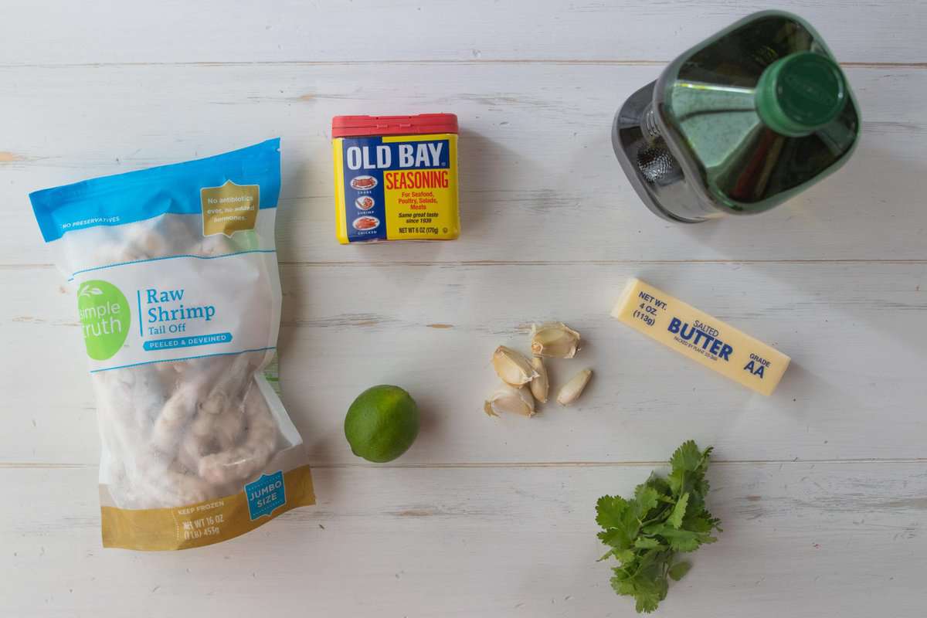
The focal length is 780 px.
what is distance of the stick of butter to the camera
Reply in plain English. The depth is 56.2 centimeters.
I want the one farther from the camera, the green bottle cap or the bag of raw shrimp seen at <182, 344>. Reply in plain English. I'd go with the bag of raw shrimp.
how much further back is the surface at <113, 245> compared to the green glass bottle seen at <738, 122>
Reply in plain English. by 9.3 centimeters
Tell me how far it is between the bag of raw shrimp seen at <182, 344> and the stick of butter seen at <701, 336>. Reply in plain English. They're about 36.3 centimeters apart.
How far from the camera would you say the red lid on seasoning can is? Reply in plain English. 52.0 centimeters from the camera.
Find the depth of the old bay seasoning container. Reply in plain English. That's 52.2 centimeters.
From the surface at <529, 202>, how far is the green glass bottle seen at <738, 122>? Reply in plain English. About 17.2 centimeters apart.
